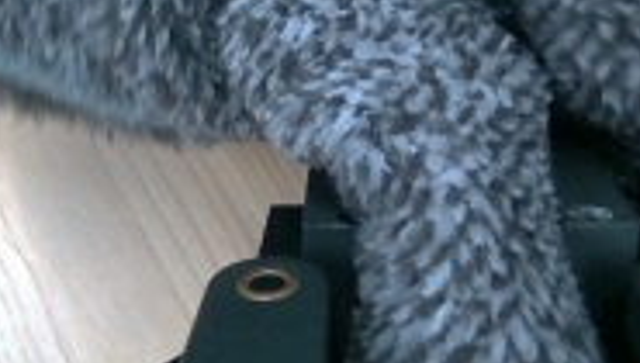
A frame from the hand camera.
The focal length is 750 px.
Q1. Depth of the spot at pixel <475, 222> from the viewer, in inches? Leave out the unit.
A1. 2.7

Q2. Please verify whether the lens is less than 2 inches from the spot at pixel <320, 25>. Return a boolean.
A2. False

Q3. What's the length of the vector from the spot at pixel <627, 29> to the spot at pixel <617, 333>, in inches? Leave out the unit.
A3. 1.2

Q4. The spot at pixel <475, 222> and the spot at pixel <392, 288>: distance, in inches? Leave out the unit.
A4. 0.4

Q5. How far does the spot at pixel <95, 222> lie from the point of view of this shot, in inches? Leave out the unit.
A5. 5.6

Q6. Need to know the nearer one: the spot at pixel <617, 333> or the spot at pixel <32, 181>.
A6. spot at pixel <617, 333>

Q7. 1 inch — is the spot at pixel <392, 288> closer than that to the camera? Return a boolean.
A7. False

